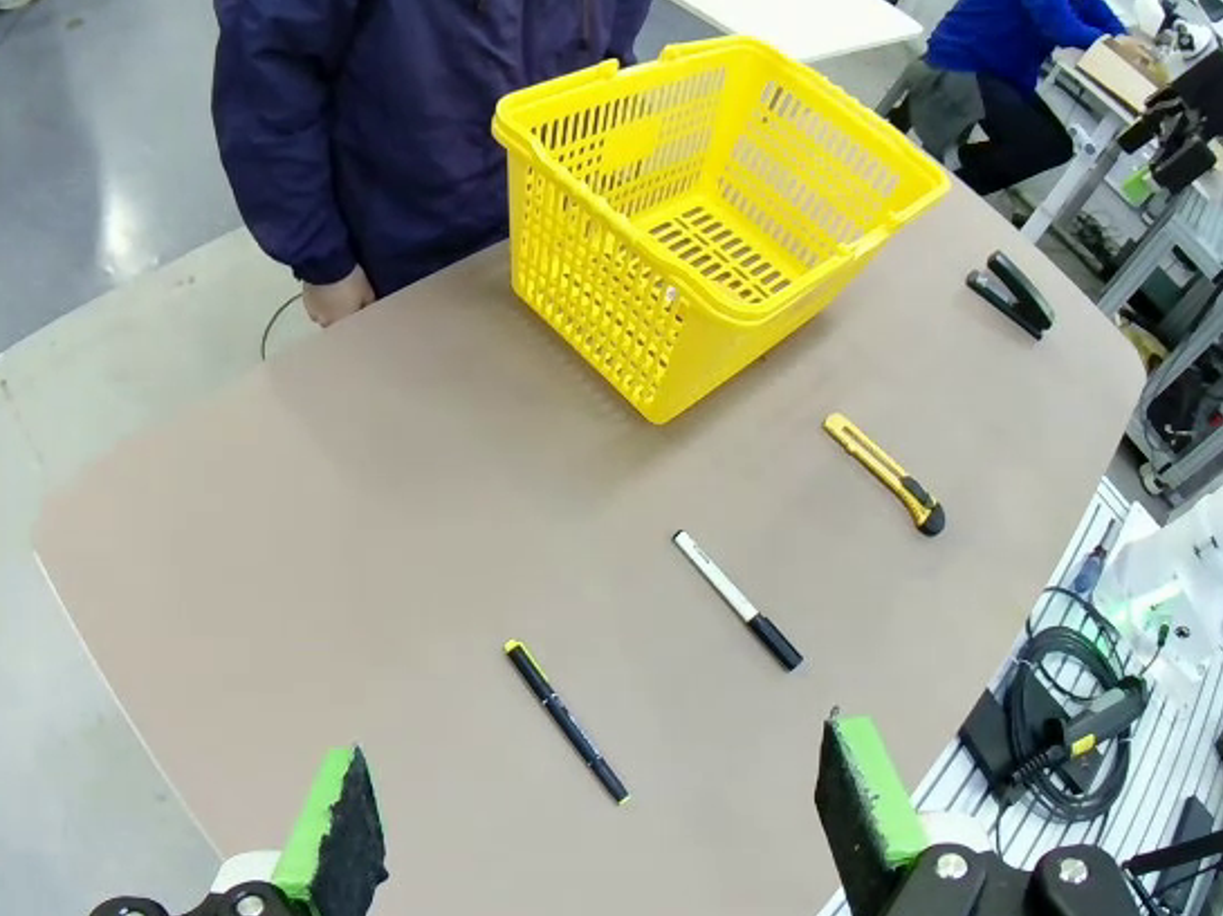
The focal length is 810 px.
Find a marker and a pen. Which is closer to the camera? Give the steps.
Marker: pixel (737, 598), depth ≈ 59.9 cm
Pen: pixel (568, 721), depth ≈ 52.8 cm
Compare the depths: 52.8 < 59.9
Answer: pen
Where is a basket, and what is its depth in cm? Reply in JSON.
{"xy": [725, 180], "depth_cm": 79.5}
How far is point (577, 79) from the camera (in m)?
0.580
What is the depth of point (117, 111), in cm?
206.7
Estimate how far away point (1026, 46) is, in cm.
190.9
